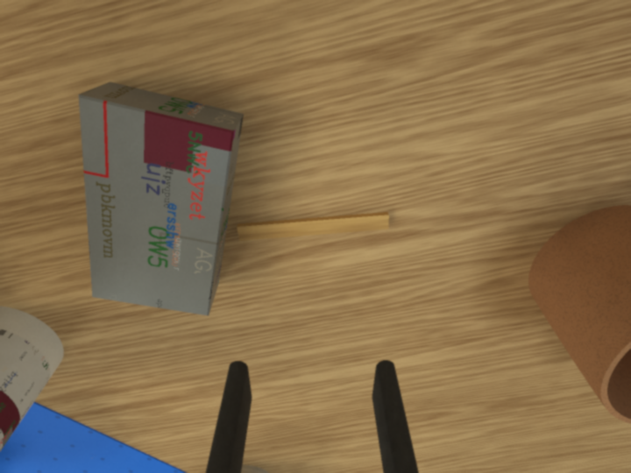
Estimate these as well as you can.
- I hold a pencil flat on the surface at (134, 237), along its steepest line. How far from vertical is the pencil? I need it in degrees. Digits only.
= 90
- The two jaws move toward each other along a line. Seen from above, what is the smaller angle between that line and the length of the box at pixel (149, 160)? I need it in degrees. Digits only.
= 76
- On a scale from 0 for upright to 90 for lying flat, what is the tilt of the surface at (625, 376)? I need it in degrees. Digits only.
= 3
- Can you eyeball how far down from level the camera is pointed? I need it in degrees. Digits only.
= 59
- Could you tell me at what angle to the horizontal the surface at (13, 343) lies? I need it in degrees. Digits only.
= 90
